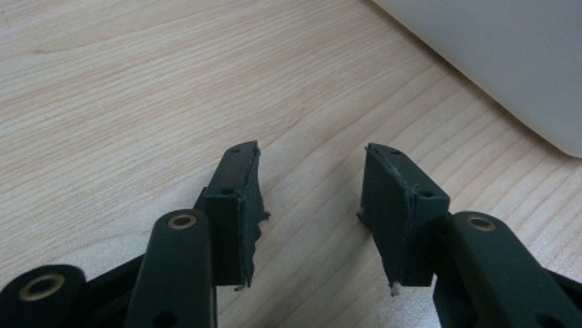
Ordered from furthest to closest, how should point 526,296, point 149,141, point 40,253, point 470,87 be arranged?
point 470,87
point 149,141
point 40,253
point 526,296

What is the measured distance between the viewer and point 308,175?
0.380ft

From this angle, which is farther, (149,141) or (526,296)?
(149,141)

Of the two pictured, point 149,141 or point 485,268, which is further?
point 149,141

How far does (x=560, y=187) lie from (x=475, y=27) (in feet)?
0.221

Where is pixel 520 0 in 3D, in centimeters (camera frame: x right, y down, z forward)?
(7.6, -5.4, 10.7)

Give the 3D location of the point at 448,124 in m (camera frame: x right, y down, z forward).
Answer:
(0.063, -0.016, 0.130)

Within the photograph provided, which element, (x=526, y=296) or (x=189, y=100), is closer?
(x=526, y=296)

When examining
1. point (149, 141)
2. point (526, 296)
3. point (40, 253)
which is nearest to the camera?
point (526, 296)

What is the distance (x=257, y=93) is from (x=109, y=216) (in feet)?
0.236

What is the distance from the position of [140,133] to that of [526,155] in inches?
5.84

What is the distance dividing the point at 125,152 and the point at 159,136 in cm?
1.3

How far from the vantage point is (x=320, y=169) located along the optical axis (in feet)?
0.384

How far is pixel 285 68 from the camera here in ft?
0.460

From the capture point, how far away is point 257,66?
14.0 centimetres

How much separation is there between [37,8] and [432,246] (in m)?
0.200

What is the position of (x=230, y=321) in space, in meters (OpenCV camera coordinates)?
(-0.018, 0.045, 0.092)

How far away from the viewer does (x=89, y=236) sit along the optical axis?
0.334ft

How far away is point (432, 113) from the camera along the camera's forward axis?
13.2cm

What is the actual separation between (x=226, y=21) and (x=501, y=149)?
13.3 centimetres

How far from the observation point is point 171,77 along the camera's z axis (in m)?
0.135

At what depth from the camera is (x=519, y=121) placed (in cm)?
13.2

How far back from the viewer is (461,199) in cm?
11.4
